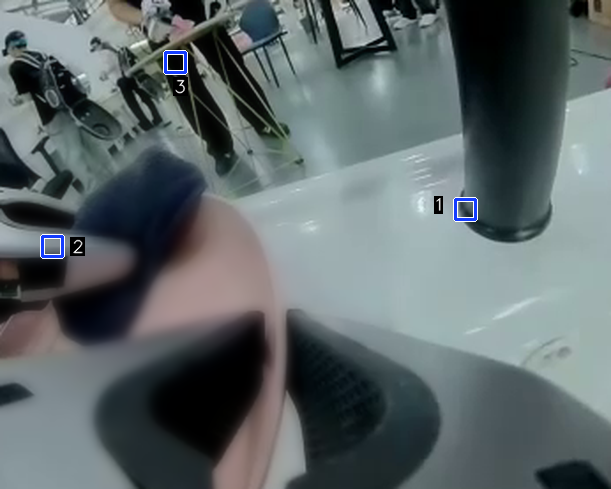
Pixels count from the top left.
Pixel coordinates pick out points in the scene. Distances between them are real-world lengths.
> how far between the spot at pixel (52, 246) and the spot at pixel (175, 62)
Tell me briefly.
roughly 123.2 cm
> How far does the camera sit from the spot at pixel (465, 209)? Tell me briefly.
Roughly 12.5 cm from the viewpoint.
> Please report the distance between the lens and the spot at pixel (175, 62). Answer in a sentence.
Its depth is about 92.1 cm.
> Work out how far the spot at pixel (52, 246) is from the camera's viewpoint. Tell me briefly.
10.1 cm, roughly.
